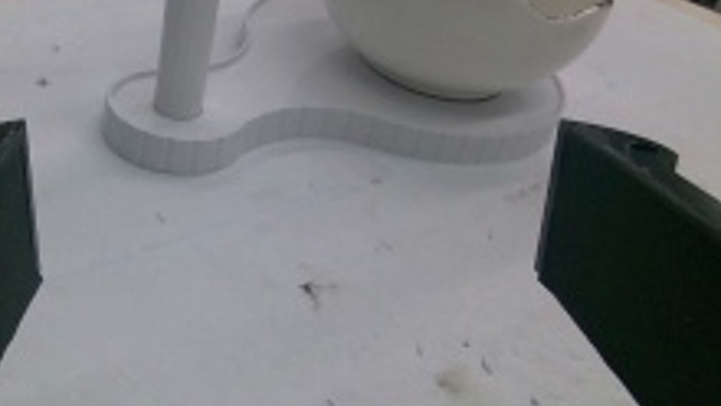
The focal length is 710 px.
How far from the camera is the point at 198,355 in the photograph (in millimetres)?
202

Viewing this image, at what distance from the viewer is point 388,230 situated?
10.79 inches

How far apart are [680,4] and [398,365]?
0.539 meters

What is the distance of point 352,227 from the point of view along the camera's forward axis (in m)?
0.269

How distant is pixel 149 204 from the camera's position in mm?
248

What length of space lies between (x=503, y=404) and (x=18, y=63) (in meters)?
0.242

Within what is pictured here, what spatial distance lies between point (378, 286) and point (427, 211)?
0.054m

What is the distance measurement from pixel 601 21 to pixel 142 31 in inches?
8.54

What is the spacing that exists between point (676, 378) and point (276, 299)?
155mm

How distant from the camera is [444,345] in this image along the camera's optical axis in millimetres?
235

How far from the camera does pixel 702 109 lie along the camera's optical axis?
0.449m

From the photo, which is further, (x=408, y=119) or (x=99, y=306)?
(x=408, y=119)

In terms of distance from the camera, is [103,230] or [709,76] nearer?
[103,230]

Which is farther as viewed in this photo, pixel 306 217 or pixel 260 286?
pixel 306 217

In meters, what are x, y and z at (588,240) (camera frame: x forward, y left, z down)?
(0.103, -0.029, 0.005)

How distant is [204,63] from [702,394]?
219 millimetres

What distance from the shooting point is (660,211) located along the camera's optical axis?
3.49 inches

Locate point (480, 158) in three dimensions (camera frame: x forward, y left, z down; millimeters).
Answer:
(329, -51, -20)

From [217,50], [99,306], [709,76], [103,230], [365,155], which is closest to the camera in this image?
[99,306]

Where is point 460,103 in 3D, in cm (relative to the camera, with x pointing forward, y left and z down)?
(34.4, -4.5, -4.7)

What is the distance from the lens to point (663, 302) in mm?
89

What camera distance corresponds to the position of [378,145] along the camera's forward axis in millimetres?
318

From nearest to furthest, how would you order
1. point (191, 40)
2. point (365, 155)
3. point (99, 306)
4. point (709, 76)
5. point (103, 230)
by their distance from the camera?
point (99, 306) → point (103, 230) → point (191, 40) → point (365, 155) → point (709, 76)
